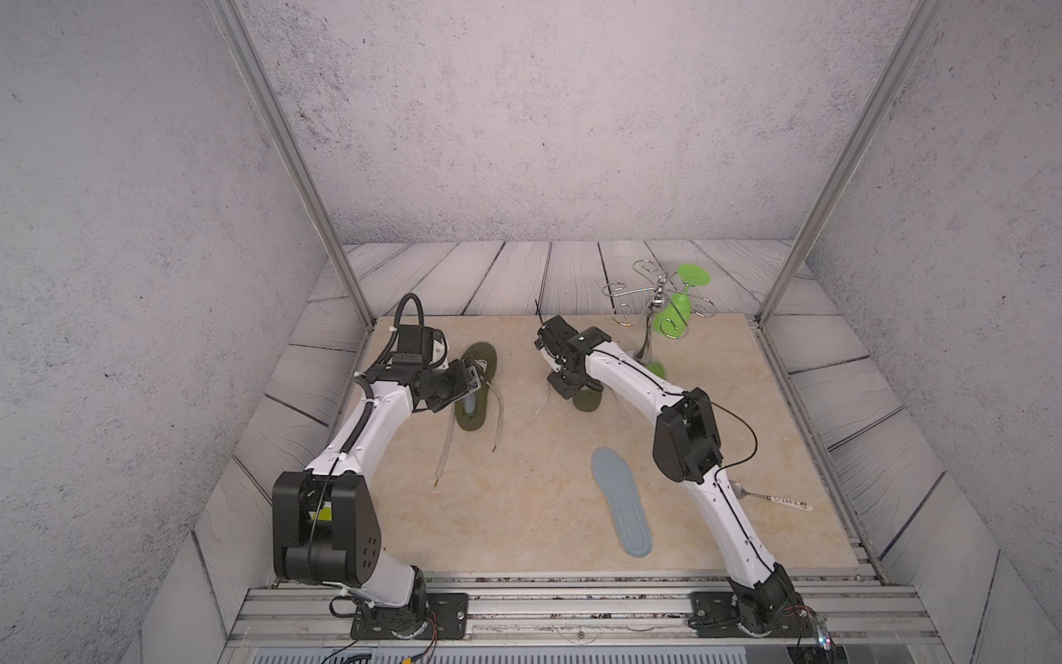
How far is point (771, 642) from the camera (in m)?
0.721
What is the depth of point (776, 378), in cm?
111.9
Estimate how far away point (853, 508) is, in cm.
91.8
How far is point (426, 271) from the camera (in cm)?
114.6
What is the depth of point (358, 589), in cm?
47.0
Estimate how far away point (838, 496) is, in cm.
93.3
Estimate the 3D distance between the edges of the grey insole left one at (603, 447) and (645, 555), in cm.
23.8
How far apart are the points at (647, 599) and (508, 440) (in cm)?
42.6
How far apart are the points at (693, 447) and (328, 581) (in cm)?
50.7
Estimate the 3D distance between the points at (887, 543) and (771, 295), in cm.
65.0
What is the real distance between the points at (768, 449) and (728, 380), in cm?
19.8
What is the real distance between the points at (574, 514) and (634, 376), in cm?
36.4
